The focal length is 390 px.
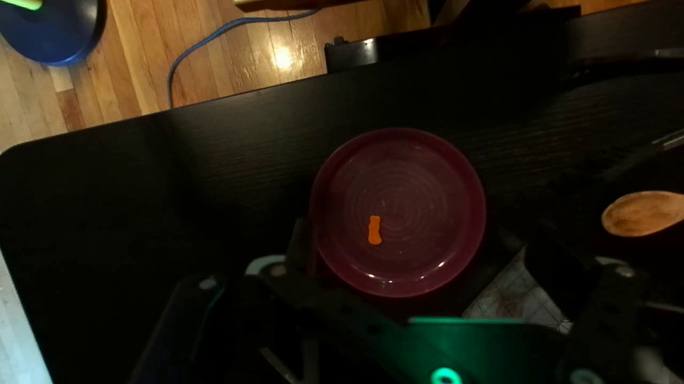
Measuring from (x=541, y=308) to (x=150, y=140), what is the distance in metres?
0.432

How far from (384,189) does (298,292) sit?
32.8 cm

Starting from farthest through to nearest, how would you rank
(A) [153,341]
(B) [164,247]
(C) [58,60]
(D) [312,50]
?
(C) [58,60] → (D) [312,50] → (B) [164,247] → (A) [153,341]

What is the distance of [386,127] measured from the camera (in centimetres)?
41.7

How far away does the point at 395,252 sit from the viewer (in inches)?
17.16

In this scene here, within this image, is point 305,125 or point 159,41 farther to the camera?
point 159,41

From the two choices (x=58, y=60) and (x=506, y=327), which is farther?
(x=58, y=60)

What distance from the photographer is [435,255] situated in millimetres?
432

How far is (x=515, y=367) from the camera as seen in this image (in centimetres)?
8.1

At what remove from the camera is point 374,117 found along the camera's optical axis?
0.416 m

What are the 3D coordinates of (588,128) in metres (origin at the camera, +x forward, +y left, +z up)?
(0.394, -0.248, 0.064)

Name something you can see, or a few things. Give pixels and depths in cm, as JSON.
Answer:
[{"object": "round purple plate", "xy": [450, 175], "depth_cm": 41.6}]

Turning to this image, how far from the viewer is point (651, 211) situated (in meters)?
0.397

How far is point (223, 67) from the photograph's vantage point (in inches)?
47.12

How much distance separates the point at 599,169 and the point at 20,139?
64.82 inches

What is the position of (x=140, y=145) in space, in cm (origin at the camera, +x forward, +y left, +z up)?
(45.0, 23.0, 5.4)

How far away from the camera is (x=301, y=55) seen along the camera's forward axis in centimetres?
116.3

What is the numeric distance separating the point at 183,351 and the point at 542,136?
0.407m
